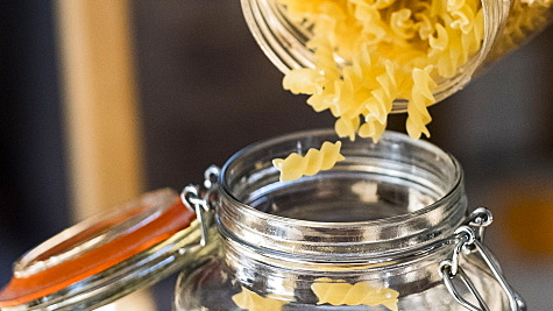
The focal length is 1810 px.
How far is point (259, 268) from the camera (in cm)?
68.9
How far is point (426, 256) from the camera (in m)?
0.685
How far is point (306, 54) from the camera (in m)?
0.752
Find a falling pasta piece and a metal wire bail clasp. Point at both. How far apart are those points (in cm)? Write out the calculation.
Falling pasta piece: pixel (354, 294), depth ~ 67.1 cm
Metal wire bail clasp: pixel (463, 281), depth ~ 69.3 cm
Gap across the image ~ 4.2 cm
Depth gap = 69.3 - 67.1 = 2.2 cm
Distance = sqrt(gap across the image**2 + depth gap**2) = sqrt(4.2**2 + 2.2**2) = 4.7 cm
